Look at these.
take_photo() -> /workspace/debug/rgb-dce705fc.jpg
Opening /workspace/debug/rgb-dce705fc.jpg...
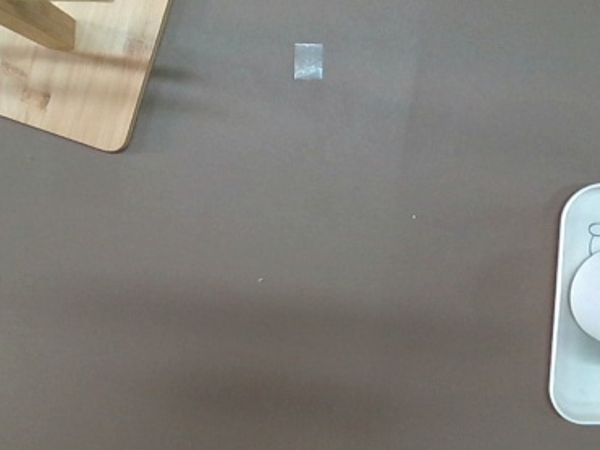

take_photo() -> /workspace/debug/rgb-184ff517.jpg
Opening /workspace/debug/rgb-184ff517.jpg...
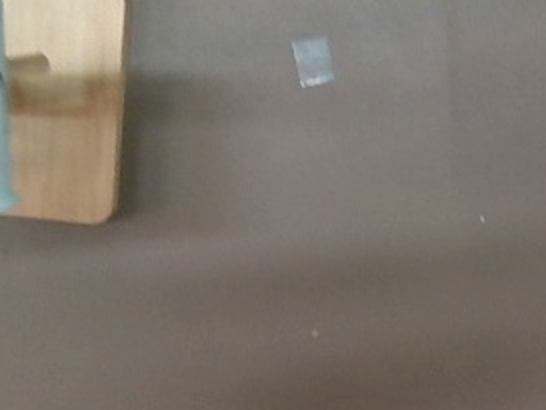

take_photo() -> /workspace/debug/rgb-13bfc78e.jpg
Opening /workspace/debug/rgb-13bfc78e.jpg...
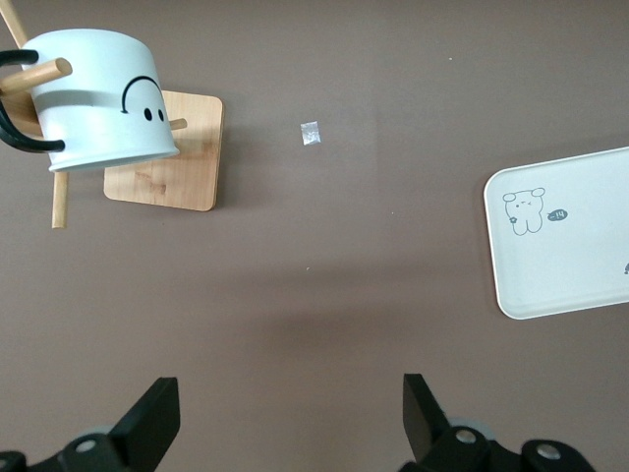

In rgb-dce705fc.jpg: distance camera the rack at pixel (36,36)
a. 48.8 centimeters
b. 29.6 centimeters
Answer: a
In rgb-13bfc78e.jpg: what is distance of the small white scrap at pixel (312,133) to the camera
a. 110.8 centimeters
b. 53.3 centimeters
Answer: b
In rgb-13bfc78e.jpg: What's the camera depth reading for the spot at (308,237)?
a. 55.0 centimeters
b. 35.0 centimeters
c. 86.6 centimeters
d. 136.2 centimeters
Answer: a
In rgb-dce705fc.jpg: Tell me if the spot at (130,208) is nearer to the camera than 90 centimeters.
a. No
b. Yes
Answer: b
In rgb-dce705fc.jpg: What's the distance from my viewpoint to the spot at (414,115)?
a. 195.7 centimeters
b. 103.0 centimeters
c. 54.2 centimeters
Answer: c
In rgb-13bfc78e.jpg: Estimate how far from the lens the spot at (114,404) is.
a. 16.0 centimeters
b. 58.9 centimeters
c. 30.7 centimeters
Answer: b
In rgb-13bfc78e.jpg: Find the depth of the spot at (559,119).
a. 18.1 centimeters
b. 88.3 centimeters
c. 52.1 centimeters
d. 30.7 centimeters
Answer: c
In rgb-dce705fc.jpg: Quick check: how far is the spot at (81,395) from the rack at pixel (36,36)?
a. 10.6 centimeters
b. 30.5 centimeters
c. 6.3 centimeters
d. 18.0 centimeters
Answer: b
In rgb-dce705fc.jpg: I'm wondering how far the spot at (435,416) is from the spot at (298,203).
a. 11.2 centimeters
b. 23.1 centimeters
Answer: b
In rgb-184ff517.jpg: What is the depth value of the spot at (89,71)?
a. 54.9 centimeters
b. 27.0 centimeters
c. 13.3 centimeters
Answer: a
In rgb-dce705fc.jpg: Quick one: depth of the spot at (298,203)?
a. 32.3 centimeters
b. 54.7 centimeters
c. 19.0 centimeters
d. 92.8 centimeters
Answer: b
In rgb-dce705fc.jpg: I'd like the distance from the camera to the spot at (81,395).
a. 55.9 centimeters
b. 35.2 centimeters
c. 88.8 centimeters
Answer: a
